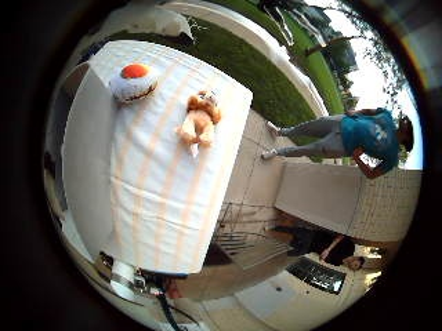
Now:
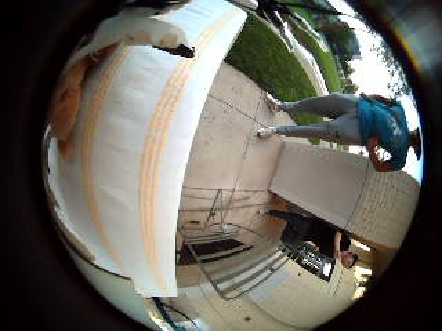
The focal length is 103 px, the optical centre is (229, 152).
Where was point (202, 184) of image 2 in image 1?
hidden
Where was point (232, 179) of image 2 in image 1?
[240, 196]
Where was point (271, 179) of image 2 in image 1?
[275, 197]
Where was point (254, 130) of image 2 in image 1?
[258, 153]
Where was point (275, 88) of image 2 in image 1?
[275, 116]
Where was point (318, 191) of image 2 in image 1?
[318, 203]
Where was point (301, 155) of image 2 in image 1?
[302, 172]
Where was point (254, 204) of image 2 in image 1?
[261, 220]
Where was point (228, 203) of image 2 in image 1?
[237, 217]
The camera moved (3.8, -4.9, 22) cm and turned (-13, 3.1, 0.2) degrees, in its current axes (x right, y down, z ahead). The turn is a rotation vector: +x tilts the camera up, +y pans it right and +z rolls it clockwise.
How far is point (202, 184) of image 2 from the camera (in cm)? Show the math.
In image 1: hidden, so can't triangulate
Estimated depth ≈ 90.7 cm
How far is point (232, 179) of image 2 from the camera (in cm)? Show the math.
In image 1: (240, 196)
Lens distortion: small
Without the rotation = (240, 196) rotated by (13, -3.1, -0.2) degrees = (234, 170)
Shift in y = 170 - 179 = -9 px, too small to triangulate
Estimated depth ≈ 108.5 cm
